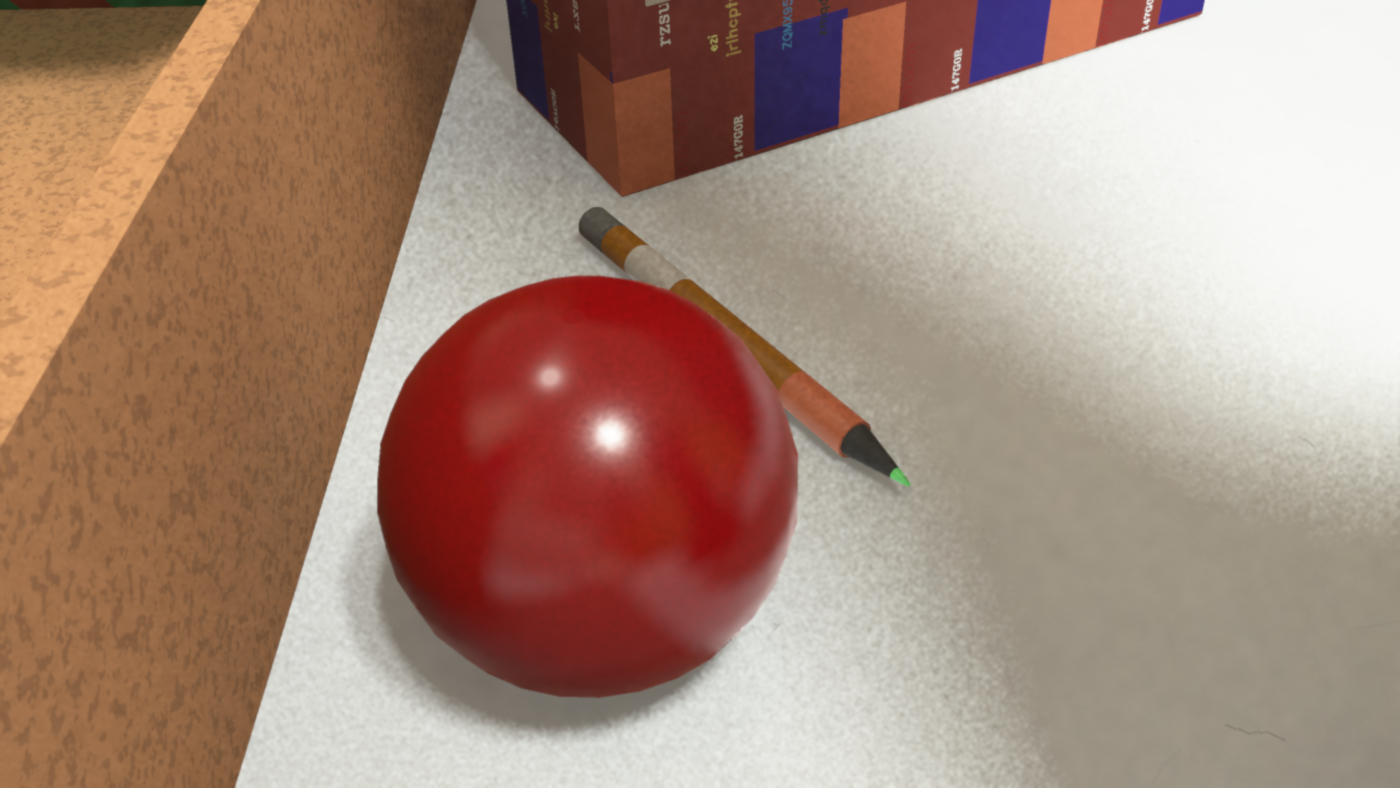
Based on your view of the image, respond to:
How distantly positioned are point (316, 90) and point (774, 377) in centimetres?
9.0

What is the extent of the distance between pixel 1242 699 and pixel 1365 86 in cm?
19.3

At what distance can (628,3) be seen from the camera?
10.79 inches

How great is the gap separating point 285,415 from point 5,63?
0.642ft

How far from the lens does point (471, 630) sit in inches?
6.83

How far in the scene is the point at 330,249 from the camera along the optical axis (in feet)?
0.780

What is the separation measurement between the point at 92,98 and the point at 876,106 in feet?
0.608

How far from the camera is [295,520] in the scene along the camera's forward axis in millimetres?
217

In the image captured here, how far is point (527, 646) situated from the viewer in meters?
0.171

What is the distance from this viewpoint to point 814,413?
23.6 cm

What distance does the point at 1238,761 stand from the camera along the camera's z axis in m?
0.189

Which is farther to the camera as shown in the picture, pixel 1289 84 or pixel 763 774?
pixel 1289 84

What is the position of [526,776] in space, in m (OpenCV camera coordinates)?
(-0.023, 0.051, 0.190)

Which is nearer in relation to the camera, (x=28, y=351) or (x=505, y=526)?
(x=28, y=351)

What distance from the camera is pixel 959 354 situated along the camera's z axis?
0.257 meters

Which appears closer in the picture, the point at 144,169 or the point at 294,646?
the point at 144,169

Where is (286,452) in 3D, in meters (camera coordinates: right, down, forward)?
(-0.063, 0.009, 0.213)
